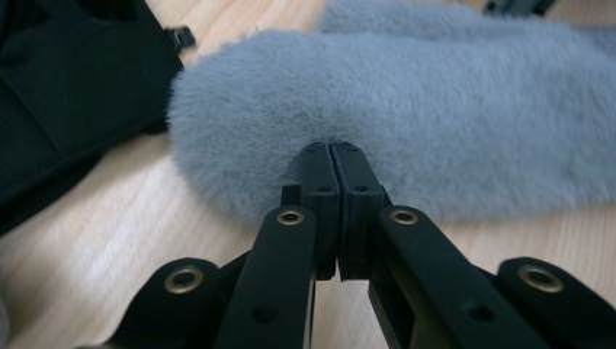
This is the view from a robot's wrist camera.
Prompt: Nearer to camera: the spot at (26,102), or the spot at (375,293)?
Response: the spot at (375,293)

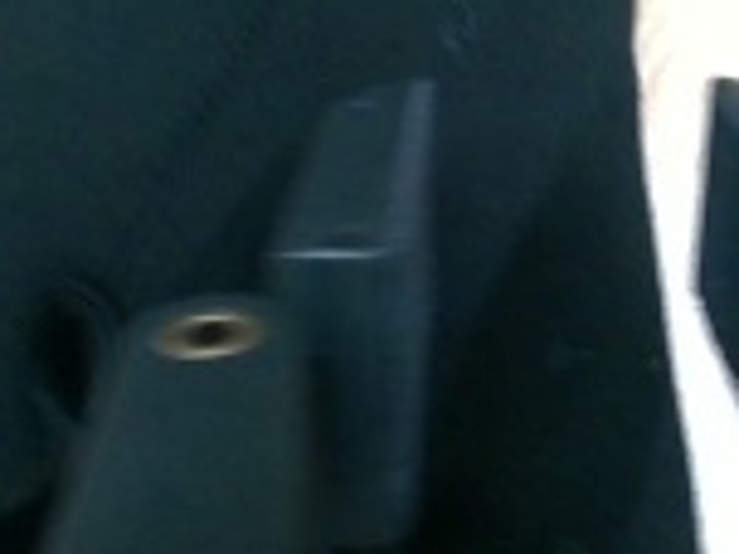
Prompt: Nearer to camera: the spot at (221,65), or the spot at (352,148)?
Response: the spot at (352,148)

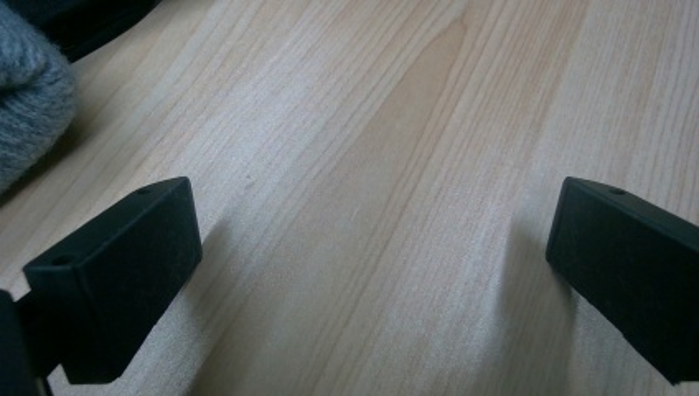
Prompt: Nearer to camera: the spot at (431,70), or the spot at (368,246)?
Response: the spot at (368,246)

